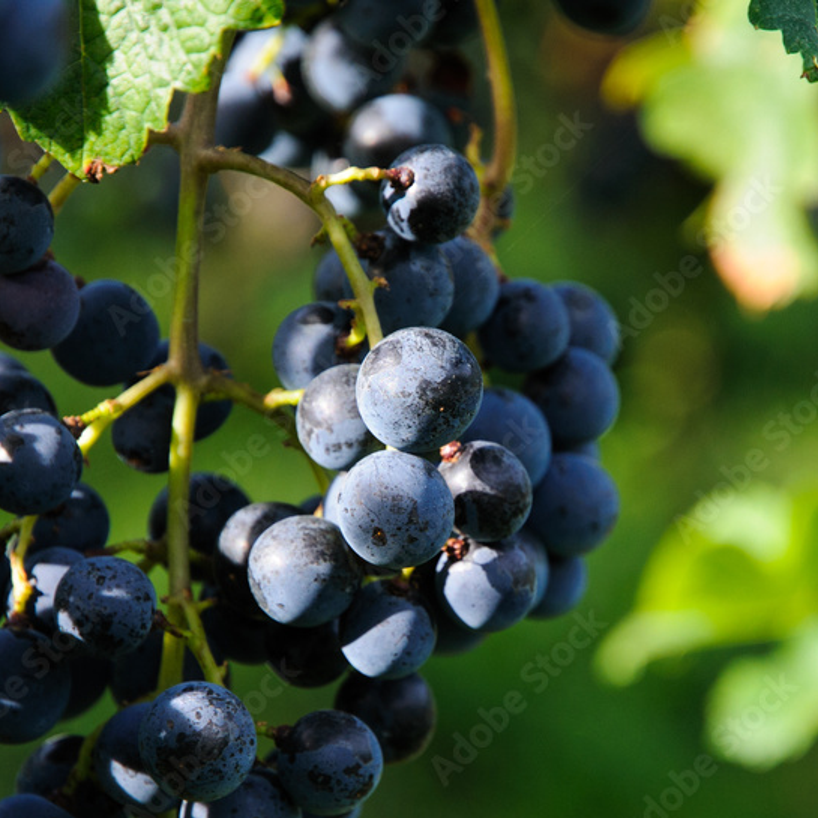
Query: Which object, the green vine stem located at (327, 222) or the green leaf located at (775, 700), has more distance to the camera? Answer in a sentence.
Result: Of the green vine stem located at (327, 222) and the green leaf located at (775, 700), the one farther from the camera is the green leaf.
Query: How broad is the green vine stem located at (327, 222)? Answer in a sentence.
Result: The green vine stem located at (327, 222) is approximately 0.2 cm in width.
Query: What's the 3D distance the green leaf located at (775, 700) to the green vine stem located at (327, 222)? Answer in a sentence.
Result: The segment joining the green leaf located at (775, 700) and the green vine stem located at (327, 222) has a length of 24.9 cm.
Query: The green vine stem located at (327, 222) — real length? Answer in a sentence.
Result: The span of the green vine stem located at (327, 222) along its longest direction is 3.0 cm.
